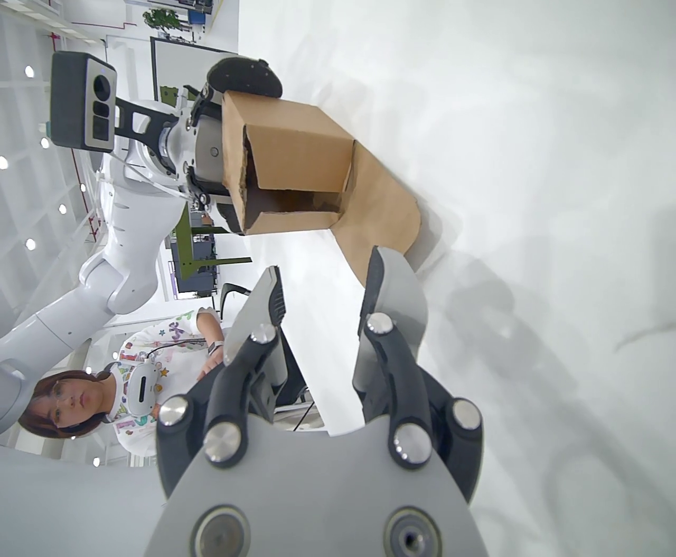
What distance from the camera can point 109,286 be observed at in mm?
425

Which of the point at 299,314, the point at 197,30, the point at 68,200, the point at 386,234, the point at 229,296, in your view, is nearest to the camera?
the point at 386,234

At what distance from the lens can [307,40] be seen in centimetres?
22.6

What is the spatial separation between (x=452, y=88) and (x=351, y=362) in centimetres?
21.0

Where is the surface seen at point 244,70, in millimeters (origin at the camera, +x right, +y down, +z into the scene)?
(-68, -140, 176)

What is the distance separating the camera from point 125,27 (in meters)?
3.219

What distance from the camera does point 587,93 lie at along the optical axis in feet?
0.223

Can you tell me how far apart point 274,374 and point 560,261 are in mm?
103

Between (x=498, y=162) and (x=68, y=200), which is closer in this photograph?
(x=498, y=162)

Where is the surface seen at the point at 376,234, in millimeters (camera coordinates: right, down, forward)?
(26, -19, 163)

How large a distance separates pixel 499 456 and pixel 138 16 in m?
5.466

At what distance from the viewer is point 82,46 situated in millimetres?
3405

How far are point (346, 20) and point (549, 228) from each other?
0.196 meters

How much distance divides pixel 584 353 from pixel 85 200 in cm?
701.2

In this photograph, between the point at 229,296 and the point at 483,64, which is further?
the point at 229,296

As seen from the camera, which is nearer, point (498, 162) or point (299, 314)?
point (498, 162)

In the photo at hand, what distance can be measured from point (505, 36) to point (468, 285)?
9.9cm

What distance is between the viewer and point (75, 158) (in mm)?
4366

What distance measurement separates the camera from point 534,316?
0.090m

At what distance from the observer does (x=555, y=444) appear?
85mm

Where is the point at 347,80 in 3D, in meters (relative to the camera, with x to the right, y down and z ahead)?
(0.008, -0.133, 0.179)

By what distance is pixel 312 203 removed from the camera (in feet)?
0.718

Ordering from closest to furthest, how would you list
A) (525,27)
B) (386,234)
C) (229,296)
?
(525,27)
(386,234)
(229,296)
